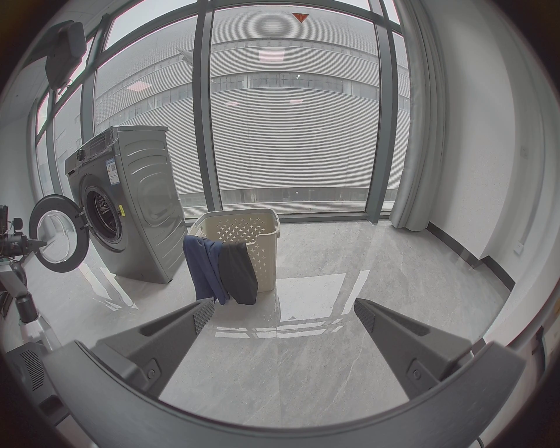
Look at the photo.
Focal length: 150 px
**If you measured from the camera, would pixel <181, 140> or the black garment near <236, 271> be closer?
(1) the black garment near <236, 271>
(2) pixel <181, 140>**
(1)

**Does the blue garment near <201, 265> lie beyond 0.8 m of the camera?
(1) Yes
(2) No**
(2)

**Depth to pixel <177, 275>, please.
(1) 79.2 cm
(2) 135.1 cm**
(1)

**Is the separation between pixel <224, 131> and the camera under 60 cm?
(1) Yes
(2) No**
(2)

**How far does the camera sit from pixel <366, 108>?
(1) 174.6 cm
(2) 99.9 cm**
(2)

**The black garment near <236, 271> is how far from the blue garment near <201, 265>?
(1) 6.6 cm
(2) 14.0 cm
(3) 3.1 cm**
(2)

